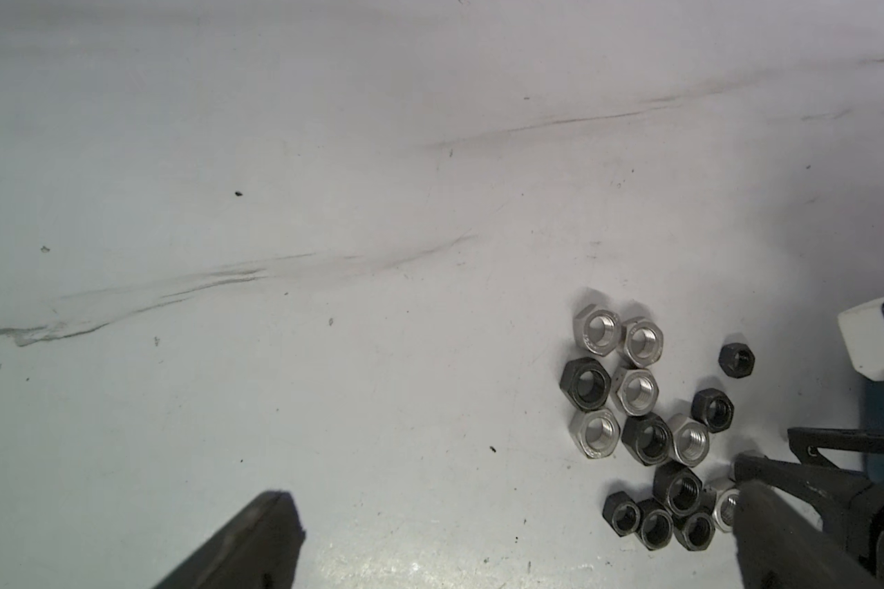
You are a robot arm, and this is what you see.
- Which side edge of the image is the shiny hexagonal nut @ [596, 325] not close to, right or left? Answer in JSON.
- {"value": "left"}
- Does a rightward nudge carry the black nut @ [587, 381] away from the centre or toward the centre of the image? Answer in JSON.
- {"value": "away from the centre"}
- To push the black nut @ [587, 381] out of the shot without it ever being centred, should the camera turn left or right? Answer in JSON.
- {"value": "left"}
- Relative to the shiny hexagonal nut @ [596, 325], is a rightward gripper move in the camera view a move toward or away from it? Answer in JSON.
- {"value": "toward"}
